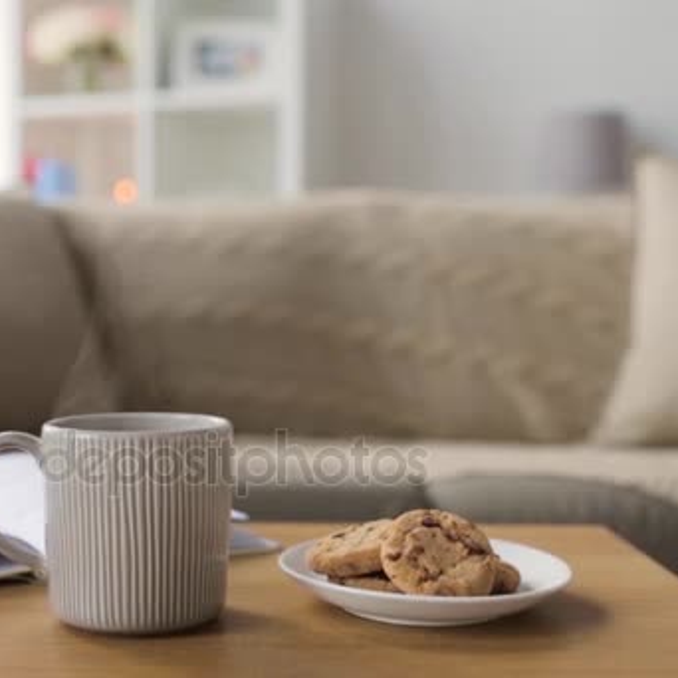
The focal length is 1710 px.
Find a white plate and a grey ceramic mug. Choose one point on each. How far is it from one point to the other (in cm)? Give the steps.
White plate: at (435, 605), depth ≈ 88.1 cm
Grey ceramic mug: at (125, 518), depth ≈ 88.0 cm
Gap in the image plane ≈ 16.6 cm
Depth gap = 88.1 − 88.0 = 0.1 cm
Distance = √(gap in the image plane² + depth gap²) = √(16.6² + 0.1²) = 16.6 cm
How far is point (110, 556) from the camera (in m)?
0.881
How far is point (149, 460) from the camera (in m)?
0.877
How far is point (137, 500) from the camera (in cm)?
87.9
